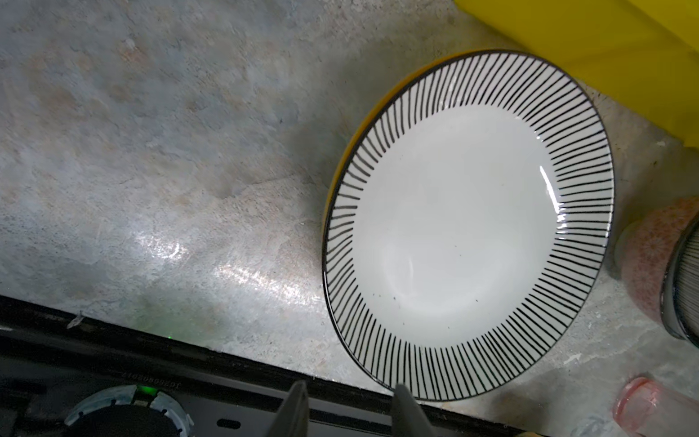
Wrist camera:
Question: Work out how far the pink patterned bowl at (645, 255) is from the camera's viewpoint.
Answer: Estimated at 23.6 centimetres.

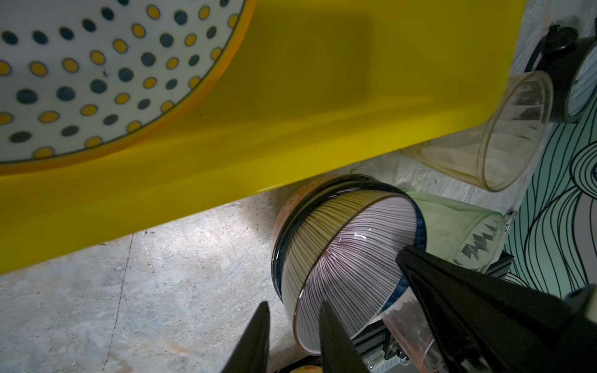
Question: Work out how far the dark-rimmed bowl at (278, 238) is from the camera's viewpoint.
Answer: Estimated at 13.8 centimetres.

